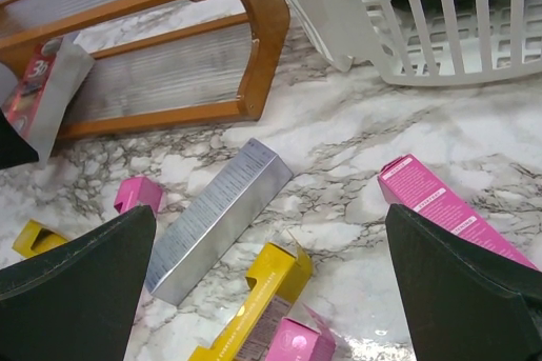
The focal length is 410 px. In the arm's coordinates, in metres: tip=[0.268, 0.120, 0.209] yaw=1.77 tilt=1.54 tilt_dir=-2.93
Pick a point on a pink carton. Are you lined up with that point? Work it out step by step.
Pink carton: at (299, 356)
Spot straight below the gripper: (394, 344)
Error right in the picture ~ -0.058 m
Error up in the picture ~ -0.009 m
Picture right, in the arm's axes = (cos(yaw), sin(yaw)) = (cos(1.77), sin(1.77)) = (-0.198, 0.980)
Picture up, in the arm's axes = (-sin(yaw), cos(yaw)) = (-0.980, -0.198)
Move = error right * picture right + error up * picture up = -0.058 * (-0.198, 0.980) + (-0.009) * (-0.980, -0.198) = (0.020, -0.055) m
Goal = tip + move = (0.268, 0.120) + (0.020, -0.055) = (0.288, 0.065) m
Distance to move = sqrt(0.020**2 + (-0.055)**2) = 0.059 m
Lined up (within 0.02 m)? 0.059 >= 0.02, so no
